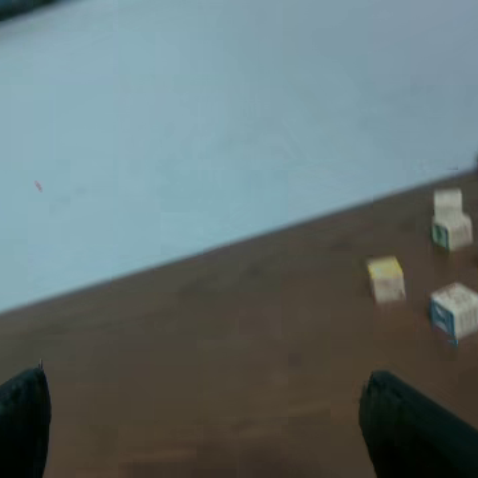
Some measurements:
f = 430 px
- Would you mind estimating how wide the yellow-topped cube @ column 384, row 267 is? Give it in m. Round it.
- 0.03 m.
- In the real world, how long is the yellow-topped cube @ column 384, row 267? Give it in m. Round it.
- 0.04 m.
